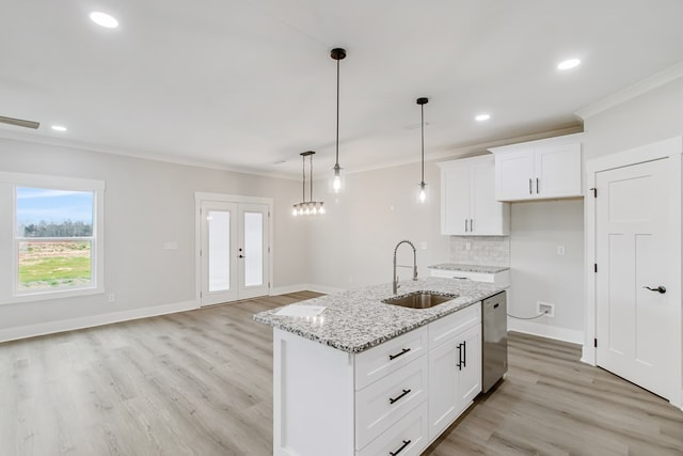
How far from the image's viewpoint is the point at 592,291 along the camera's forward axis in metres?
3.57

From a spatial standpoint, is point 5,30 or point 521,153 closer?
point 5,30

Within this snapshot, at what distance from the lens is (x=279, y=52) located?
2.49m

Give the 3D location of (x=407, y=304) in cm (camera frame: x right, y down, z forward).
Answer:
(57, 67, 287)

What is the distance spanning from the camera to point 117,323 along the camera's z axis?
5219mm

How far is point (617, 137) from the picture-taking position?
3338mm

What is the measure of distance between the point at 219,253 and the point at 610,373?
243 inches

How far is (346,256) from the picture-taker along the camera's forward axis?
7129mm

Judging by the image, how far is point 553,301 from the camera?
440cm

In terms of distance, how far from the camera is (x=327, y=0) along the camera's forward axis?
1.93 meters

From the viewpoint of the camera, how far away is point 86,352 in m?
3.97

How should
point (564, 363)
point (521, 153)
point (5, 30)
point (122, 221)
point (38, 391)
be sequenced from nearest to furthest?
point (5, 30) → point (38, 391) → point (564, 363) → point (521, 153) → point (122, 221)

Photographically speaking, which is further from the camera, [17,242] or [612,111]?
[17,242]

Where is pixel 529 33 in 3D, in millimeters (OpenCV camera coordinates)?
(1291, -1331, 2252)

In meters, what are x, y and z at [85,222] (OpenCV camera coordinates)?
(-3.96, -0.08, 5.09)

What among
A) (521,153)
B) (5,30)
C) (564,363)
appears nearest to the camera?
(5,30)

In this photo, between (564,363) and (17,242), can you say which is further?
(17,242)

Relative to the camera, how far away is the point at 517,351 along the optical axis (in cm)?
394

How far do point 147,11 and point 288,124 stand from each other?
2.19 metres

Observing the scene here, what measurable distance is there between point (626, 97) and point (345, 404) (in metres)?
3.82

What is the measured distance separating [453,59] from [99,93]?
3302mm

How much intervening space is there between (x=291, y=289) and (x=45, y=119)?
5.27m

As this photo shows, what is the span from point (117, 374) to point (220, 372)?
3.40 ft
